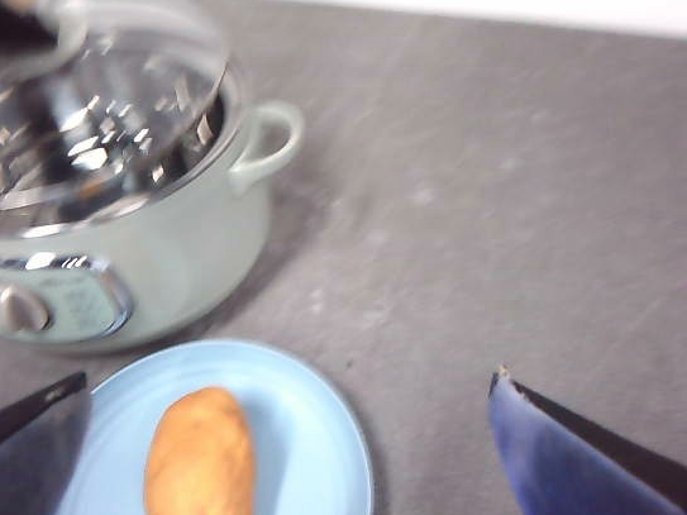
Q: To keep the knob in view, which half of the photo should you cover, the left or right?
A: Right.
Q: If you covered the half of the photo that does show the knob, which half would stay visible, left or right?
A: Right.
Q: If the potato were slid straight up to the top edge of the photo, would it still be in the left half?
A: Yes.
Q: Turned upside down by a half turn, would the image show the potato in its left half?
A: No.
